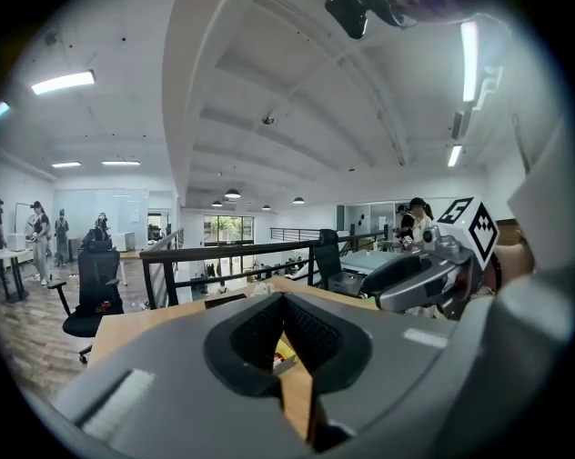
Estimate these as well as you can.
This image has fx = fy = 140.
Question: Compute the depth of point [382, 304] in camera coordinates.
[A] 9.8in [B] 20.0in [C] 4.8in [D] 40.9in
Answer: C

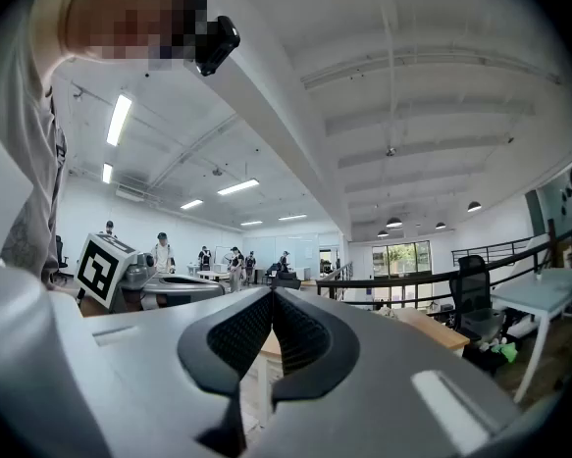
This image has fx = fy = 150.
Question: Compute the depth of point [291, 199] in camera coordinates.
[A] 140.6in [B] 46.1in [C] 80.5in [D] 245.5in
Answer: D

